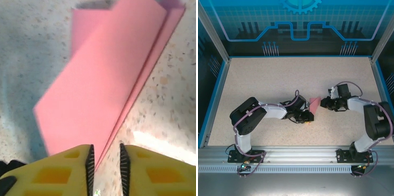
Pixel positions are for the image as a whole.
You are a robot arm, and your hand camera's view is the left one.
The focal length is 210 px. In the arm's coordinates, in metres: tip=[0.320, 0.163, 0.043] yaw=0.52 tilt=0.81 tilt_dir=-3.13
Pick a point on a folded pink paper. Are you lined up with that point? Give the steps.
Folded pink paper: at (103, 86)
Going straight down, the gripper lands at: (147, 133)
Error right in the image ≈ -0.027 m
Error up in the image ≈ 0.026 m
Image right, in the arm's axes = (cos(yaw), sin(yaw)) = (cos(0.52), sin(0.52)) = (0.868, 0.497)
Image up, in the arm's axes = (-sin(yaw), cos(yaw)) = (-0.497, 0.868)
Move = error right · image right + error up · image up = -0.027 · (0.868, 0.497) + 0.026 · (-0.497, 0.868) = (-0.036, 0.009) m
New position = tip + move = (0.320, 0.163) + (-0.036, 0.009) = (0.284, 0.172) m
Length of the move = √((-0.036)² + 0.009²) = 0.037 m
Lined up (within 0.02 m)? 0.037 ≥ 0.02, so no
